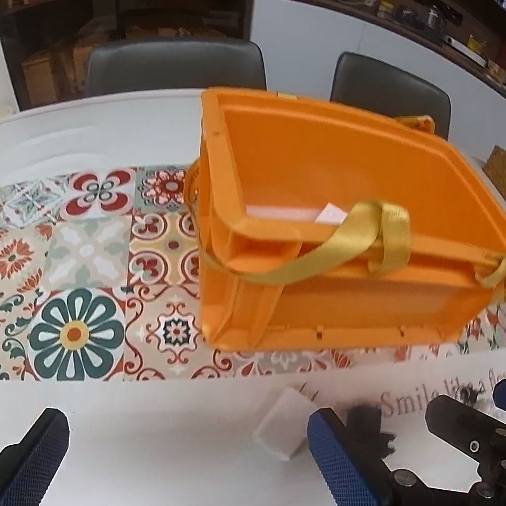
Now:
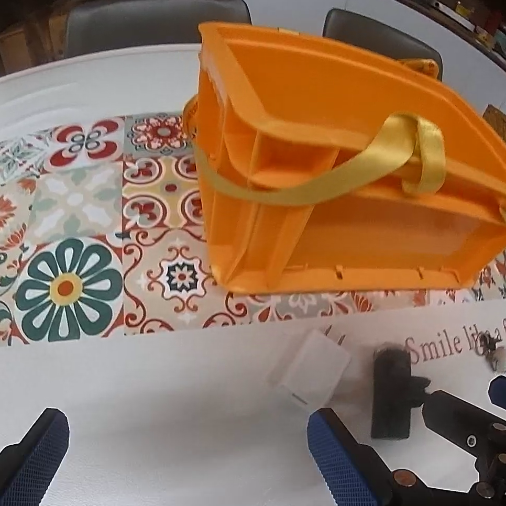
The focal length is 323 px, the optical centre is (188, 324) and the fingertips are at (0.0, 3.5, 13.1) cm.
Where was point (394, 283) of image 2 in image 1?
[374, 341]
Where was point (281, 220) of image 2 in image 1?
[260, 291]
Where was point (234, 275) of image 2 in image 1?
[222, 333]
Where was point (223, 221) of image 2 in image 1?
[213, 285]
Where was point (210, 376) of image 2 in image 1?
[194, 421]
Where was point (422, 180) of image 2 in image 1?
[384, 263]
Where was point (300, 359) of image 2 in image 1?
[274, 412]
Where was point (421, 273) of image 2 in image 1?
[403, 331]
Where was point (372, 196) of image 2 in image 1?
[339, 275]
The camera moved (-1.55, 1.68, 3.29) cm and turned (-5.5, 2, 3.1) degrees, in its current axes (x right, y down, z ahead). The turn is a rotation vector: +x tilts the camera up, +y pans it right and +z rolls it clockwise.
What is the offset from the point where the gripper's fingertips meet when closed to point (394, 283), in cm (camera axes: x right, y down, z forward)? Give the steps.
Same point in image 1: (374, 341)
Lens distortion: too large to triangulate
Estimated depth ≈ 23.5 cm
Right of the camera ≈ 17.8 cm
Down from the camera ≈ -3.5 cm
Offset = (right, down, depth) − fingertips = (17.8, -3.5, 23.5) − (0.0, 3.5, 13.1) = (17.8, -7.0, 10.4) cm
Between the fingers? no
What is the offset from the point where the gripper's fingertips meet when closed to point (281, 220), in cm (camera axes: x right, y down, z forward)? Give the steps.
Same point in image 1: (260, 291)
Lens distortion: too large to triangulate
Estimated depth ≈ 17.7 cm
Right of the camera ≈ 5.5 cm
Down from the camera ≈ -6.1 cm
Offset = (right, down, depth) − fingertips = (5.5, -6.1, 17.7) − (0.0, 3.5, 13.1) = (5.5, -9.6, 4.6) cm
Between the fingers? no
